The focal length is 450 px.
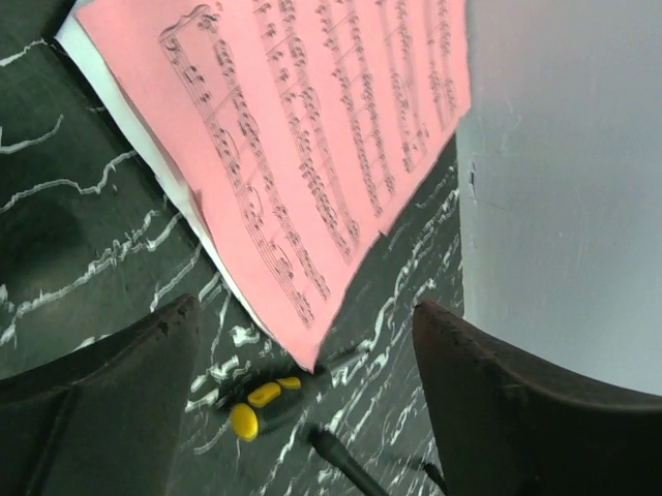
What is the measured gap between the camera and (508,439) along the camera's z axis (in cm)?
8.0

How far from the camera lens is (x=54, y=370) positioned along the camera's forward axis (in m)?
0.082

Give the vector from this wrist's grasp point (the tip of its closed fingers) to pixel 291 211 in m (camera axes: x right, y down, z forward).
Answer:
(-0.013, -0.039, 0.096)

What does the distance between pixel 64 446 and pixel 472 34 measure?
1.346ft

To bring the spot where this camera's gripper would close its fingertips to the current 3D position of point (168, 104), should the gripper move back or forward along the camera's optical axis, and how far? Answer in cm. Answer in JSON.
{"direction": "forward", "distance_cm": 1.9}

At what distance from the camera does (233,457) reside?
0.844 feet

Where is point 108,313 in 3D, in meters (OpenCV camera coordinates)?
(-0.087, 0.026, 0.171)

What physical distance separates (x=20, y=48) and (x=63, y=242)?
0.202ft

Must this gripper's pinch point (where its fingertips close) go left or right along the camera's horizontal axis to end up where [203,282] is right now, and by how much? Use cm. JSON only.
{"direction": "left", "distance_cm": 5.2}

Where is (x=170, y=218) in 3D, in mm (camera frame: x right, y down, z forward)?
(-67, -12, 184)

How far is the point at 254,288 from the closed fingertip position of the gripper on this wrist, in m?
0.090

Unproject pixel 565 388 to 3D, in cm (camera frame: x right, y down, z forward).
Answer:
(4.0, 2.4, 7.7)

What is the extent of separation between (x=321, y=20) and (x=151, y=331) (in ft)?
0.611

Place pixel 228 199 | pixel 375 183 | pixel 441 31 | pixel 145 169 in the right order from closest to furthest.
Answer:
1. pixel 145 169
2. pixel 228 199
3. pixel 375 183
4. pixel 441 31

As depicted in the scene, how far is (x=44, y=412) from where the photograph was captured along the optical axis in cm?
6.2

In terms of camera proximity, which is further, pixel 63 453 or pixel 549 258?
pixel 549 258

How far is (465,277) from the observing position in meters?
0.567

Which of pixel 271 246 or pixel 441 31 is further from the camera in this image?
pixel 441 31

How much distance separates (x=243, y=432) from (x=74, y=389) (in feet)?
0.579

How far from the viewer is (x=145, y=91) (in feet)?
0.521

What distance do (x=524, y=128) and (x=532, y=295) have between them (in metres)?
0.222

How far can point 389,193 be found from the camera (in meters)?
0.332

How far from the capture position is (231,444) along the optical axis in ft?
0.831

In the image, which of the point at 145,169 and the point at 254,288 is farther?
the point at 254,288

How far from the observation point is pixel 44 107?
136 millimetres

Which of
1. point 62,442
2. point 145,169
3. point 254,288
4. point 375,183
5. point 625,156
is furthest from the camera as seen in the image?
point 625,156

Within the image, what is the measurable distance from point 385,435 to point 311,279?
264 mm
